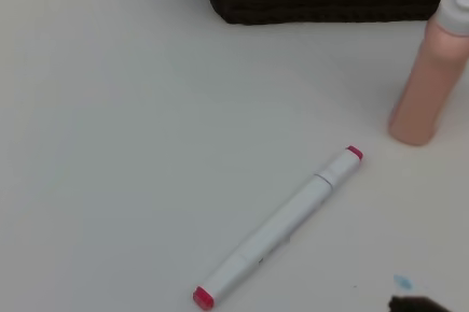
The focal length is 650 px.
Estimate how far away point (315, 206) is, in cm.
39.6
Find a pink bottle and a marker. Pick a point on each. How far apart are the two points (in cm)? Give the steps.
Pink bottle: at (455, 27), depth ≈ 35.5 cm
Marker: at (287, 218), depth ≈ 38.8 cm
Gap across the image ≈ 13.5 cm
Depth gap = 38.8 - 35.5 = 3.3 cm
Straight-line distance = sqrt(gap across the image^2 + depth gap^2) = sqrt(13.5^2 + 3.3^2) = 13.9 cm
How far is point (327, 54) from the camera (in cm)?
48.9
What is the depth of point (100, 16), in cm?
52.7
